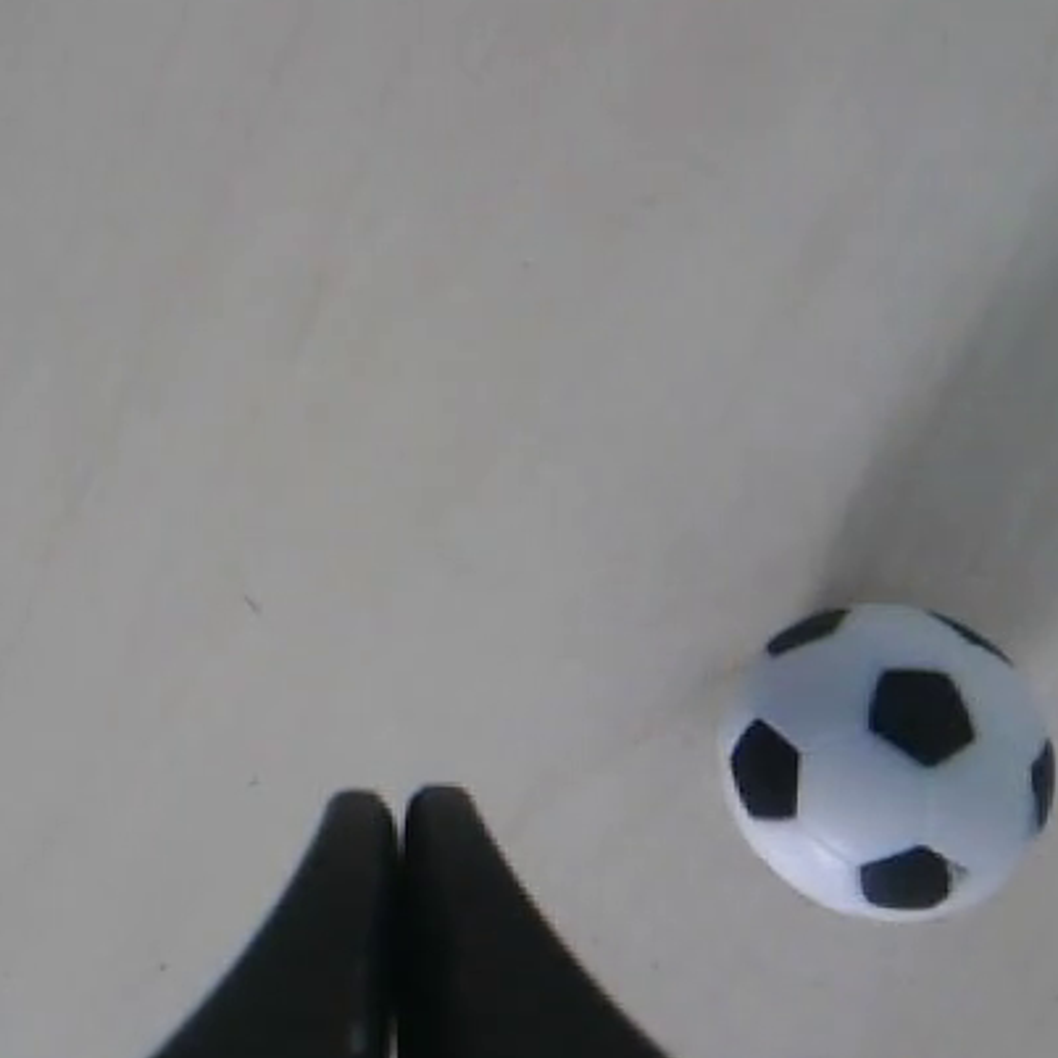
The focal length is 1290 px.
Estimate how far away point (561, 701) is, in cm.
17.0
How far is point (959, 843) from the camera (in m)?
0.13
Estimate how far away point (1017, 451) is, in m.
0.16
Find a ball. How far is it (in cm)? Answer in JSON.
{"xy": [888, 759], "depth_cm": 13.4}
